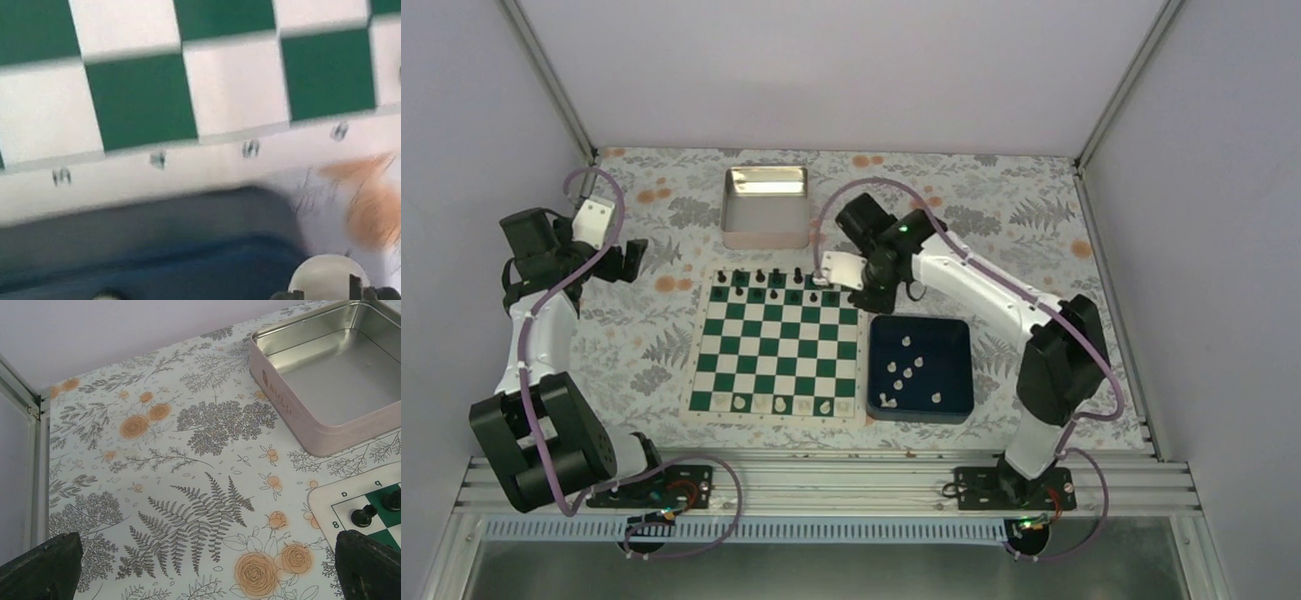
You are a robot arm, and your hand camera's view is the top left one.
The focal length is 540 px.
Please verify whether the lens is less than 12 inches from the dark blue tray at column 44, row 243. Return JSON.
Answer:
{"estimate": true}
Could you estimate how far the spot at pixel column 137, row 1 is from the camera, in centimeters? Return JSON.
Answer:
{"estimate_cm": 20.6}
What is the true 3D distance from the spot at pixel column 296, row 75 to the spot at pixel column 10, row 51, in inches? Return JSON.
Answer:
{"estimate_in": 4.1}
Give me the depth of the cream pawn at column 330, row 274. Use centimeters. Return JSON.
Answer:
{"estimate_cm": 9.7}
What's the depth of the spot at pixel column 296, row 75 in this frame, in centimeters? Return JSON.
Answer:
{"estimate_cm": 21.0}
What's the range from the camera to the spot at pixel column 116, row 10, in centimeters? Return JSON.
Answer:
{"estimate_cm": 20.8}
